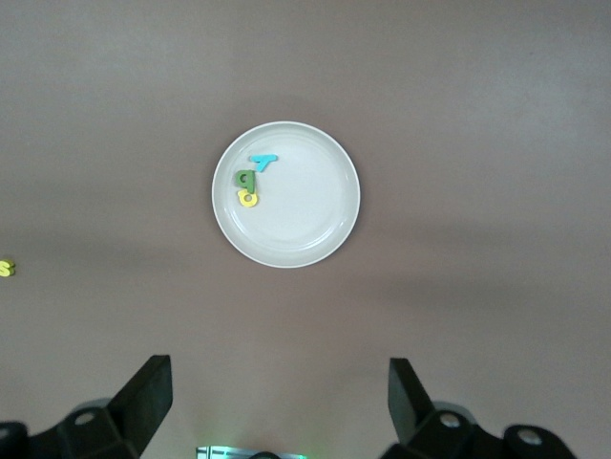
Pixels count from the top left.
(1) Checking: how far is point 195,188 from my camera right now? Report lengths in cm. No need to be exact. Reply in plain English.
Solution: In camera coordinates, point 195,188 has a depth of 52 centimetres.
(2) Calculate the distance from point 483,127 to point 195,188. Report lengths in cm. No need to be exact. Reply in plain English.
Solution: The 3D distance between point 483,127 and point 195,188 comes to 40 centimetres.
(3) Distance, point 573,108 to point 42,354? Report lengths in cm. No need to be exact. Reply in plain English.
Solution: Point 573,108 and point 42,354 sit about 87 centimetres from each other.
